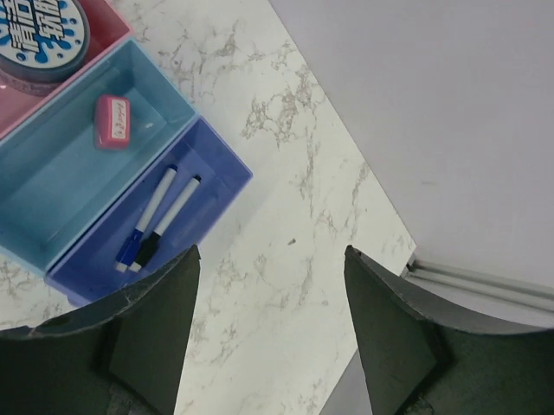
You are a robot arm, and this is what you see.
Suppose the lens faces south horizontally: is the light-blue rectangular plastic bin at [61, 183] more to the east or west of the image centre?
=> East
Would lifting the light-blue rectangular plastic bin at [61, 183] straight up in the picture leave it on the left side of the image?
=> Yes
